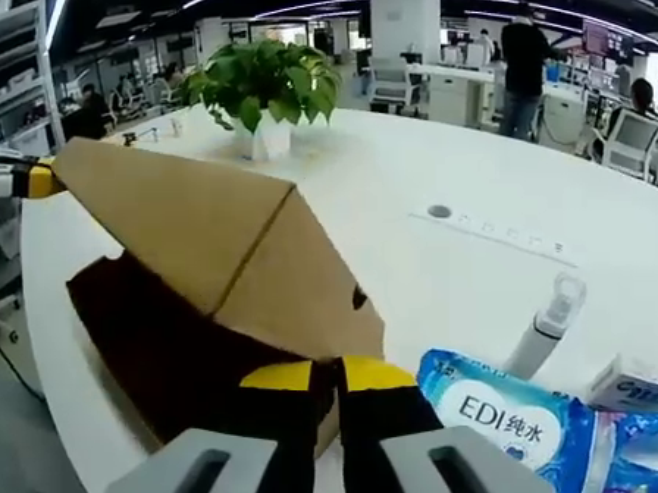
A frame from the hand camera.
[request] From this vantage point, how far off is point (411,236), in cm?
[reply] Approximately 43.8 centimetres.
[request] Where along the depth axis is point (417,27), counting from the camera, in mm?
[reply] Approximately 4140 millimetres.
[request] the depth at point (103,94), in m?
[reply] Approximately 4.326 metres.
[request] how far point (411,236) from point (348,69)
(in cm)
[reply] Approximately 533.6 centimetres.
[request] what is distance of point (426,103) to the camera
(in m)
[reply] Approximately 2.901 metres.
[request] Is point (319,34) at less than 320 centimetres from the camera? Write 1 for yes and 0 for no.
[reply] 0
